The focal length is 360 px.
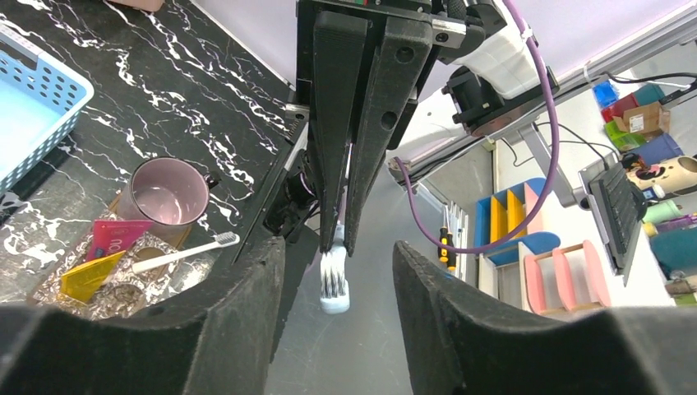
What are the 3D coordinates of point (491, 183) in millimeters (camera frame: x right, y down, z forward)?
(1370, -163, 3240)

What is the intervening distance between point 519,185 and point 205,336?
307.3 cm

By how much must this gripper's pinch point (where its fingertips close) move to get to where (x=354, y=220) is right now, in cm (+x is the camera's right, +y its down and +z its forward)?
(0.9, -0.7, 4.5)

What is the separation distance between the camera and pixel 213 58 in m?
0.675

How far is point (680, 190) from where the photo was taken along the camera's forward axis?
2249 mm

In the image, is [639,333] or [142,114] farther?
[142,114]

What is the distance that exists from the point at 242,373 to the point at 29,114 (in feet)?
1.757

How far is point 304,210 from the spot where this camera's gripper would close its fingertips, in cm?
52.8

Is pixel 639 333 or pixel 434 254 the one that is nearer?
pixel 639 333

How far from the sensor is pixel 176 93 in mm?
595

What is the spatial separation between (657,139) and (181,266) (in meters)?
3.271

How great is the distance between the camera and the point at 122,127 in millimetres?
517

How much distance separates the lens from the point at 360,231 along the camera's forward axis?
2.507 feet

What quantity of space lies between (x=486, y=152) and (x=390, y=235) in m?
2.985

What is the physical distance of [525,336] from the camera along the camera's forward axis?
4.4 centimetres

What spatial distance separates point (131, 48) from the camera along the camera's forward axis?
57.2 centimetres

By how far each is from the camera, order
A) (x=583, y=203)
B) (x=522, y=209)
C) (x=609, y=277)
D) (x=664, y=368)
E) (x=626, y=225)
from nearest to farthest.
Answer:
(x=664, y=368), (x=626, y=225), (x=583, y=203), (x=609, y=277), (x=522, y=209)

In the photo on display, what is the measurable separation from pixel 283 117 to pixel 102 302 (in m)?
0.500

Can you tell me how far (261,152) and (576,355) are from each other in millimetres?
665

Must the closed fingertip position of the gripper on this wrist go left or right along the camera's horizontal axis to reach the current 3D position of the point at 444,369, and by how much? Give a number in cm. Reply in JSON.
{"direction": "right", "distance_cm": 2.3}

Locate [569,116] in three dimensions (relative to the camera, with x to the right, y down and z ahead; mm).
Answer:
(1974, -733, 3056)

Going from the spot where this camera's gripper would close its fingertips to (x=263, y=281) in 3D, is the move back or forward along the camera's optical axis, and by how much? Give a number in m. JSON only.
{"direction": "back", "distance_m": 0.047}

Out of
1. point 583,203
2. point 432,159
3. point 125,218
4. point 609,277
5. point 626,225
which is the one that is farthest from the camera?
point 609,277

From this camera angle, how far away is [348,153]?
0.188m

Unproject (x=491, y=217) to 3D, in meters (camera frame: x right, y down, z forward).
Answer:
(1.145, 0.128, 2.723)

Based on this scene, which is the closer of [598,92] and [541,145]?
[541,145]

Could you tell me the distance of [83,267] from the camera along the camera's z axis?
28.0cm
